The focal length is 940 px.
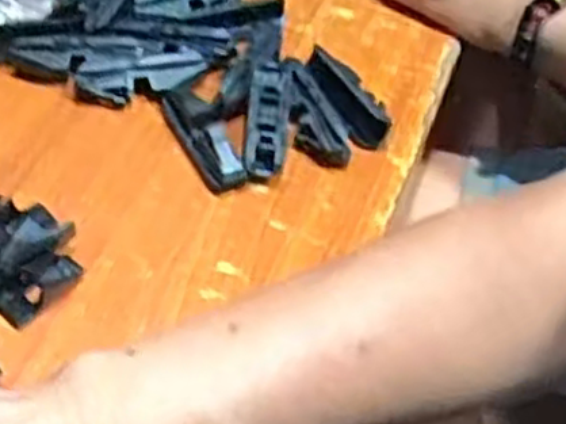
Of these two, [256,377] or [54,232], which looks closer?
[256,377]

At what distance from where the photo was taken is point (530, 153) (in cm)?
63.9

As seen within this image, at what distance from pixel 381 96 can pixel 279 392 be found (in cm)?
25.3

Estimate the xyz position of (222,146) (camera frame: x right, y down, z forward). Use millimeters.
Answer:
(-31, -33, 479)

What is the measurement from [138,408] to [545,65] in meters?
0.343

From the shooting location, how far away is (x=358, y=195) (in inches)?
19.40

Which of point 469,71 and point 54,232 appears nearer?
point 54,232

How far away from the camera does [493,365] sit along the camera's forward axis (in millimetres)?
341

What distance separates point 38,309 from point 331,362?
15.5 centimetres

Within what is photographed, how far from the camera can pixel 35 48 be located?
0.518 m

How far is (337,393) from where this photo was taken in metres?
0.332

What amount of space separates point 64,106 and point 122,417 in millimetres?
244

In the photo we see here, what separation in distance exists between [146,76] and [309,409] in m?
0.250

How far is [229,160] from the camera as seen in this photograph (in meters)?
0.476

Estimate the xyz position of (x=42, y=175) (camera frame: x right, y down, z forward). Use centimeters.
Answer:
(-12.5, -1.9, 48.1)

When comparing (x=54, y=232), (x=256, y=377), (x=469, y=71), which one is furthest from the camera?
(x=469, y=71)

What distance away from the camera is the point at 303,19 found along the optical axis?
58.9 centimetres

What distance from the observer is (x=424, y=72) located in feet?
1.844

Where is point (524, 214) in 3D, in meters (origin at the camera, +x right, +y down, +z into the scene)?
(0.085, 0.001, 0.349)

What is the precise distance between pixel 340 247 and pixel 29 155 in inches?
6.67

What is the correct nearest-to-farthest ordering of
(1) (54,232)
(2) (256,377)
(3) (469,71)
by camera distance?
(2) (256,377) < (1) (54,232) < (3) (469,71)

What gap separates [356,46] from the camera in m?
0.567
